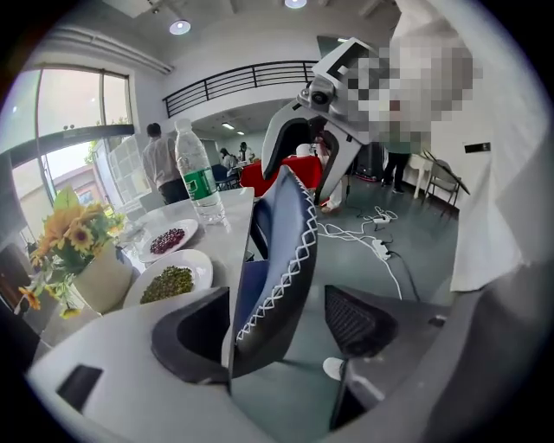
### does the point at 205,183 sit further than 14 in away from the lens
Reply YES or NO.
NO

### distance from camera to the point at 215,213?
The point at 215,213 sits about 28.0 cm away.

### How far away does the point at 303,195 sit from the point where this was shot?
Somewhere near 11.7 cm.

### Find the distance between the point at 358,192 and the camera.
Maybe 212.5 cm.

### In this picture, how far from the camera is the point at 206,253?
Maybe 20.0 cm.

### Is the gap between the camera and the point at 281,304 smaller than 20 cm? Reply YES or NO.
YES

